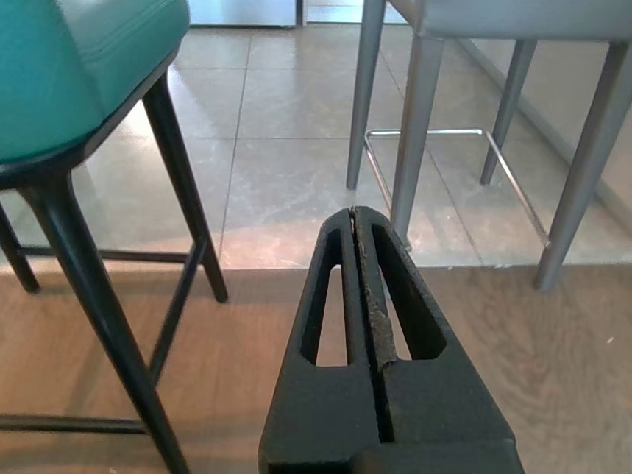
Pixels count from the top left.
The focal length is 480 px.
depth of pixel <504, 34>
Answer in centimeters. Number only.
68.9
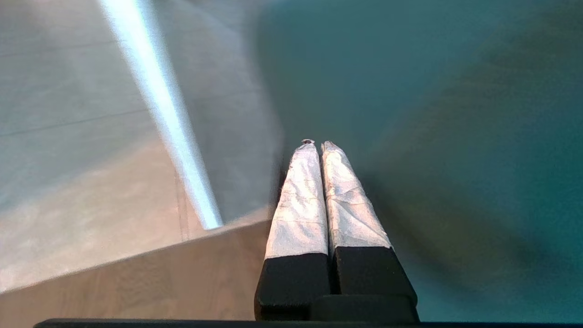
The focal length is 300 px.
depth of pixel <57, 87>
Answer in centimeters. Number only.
123.7
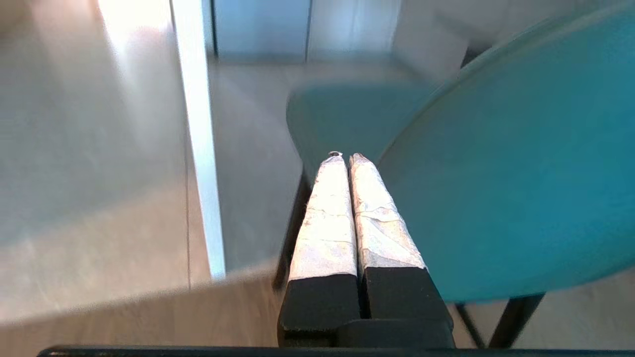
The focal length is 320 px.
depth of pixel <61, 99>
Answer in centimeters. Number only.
152.8
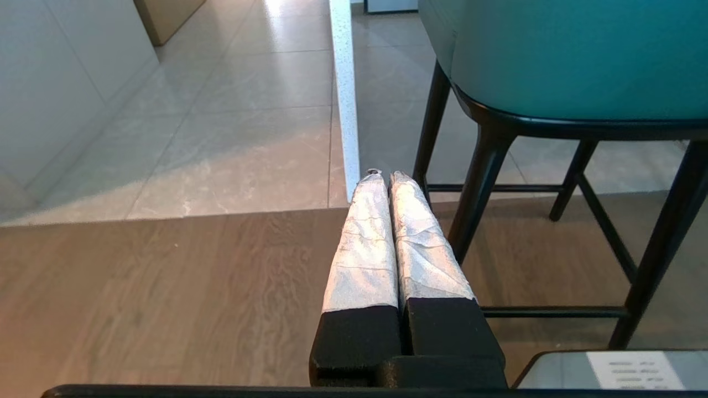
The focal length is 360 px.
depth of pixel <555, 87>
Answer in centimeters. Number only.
32.5
